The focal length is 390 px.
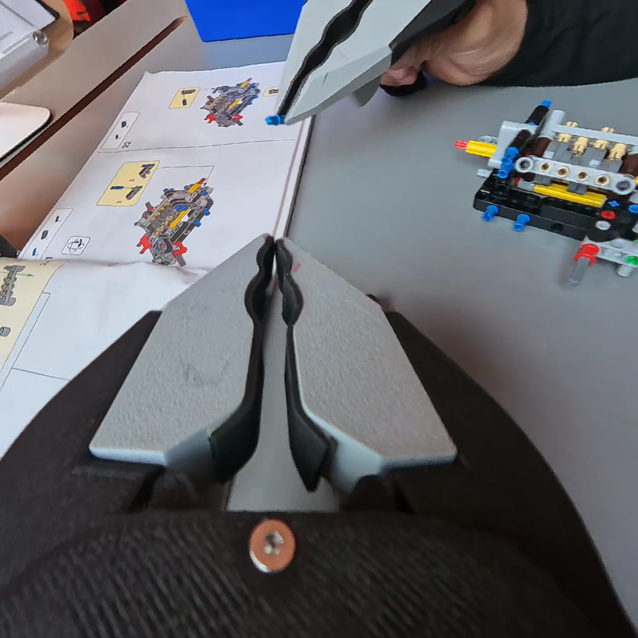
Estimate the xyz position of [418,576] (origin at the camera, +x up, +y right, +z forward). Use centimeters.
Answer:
(-3.1, 1.1, 5.3)

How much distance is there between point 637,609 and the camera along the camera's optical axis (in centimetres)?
14.2

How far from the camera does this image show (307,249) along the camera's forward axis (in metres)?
0.230

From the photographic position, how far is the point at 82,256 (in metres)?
0.240

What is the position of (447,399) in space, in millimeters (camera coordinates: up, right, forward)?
(-14, 24, 79)

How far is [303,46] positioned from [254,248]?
14.7cm

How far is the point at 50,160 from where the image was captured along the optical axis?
0.317m

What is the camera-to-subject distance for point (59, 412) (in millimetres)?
69

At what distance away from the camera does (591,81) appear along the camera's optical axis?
0.279 metres

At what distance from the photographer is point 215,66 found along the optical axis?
372mm

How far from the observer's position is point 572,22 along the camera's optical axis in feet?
0.824

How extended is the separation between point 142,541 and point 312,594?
2.2 cm

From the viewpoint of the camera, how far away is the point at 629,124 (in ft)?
0.835

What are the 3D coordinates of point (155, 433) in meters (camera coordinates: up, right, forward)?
(-0.019, -0.029, 0.067)

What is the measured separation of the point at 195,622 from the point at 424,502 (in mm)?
35

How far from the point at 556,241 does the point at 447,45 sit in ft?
0.446

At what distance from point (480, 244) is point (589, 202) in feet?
0.190

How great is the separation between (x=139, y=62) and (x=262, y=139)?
0.263 meters
